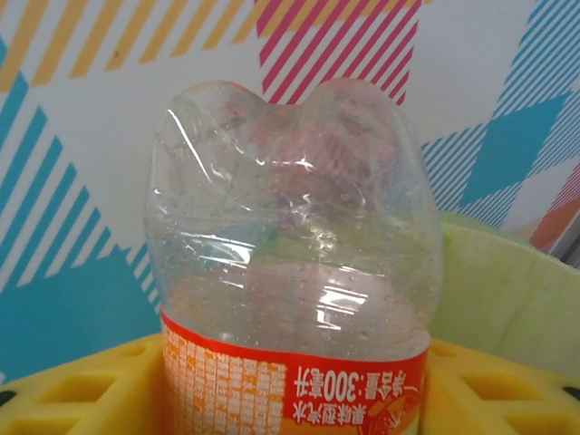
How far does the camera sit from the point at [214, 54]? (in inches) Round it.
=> 6 in
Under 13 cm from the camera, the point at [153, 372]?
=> yes
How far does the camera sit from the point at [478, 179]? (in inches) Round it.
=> 12 in
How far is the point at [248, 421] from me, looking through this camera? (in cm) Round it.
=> 6 cm
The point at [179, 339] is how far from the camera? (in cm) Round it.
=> 7 cm
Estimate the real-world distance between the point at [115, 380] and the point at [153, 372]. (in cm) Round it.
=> 1 cm
